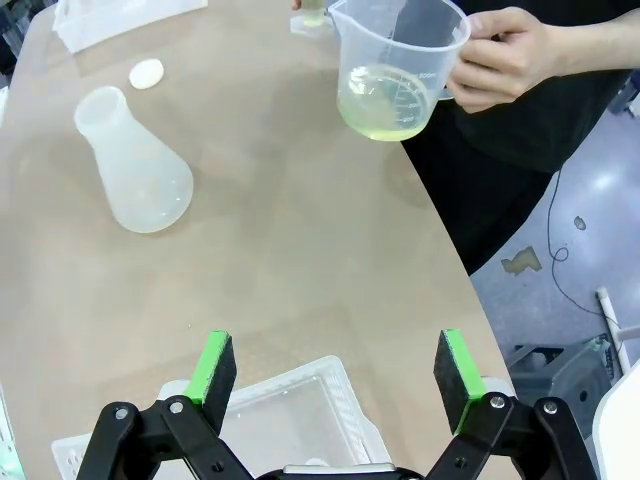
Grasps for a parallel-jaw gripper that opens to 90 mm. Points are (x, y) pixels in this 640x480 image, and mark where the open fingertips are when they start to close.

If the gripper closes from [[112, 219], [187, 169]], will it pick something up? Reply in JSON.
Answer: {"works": false, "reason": "slips"}

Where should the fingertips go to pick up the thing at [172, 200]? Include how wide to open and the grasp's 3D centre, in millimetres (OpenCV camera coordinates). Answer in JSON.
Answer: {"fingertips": [[72, 158], [153, 105]], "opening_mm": 86, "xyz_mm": [-182, -100, 268]}

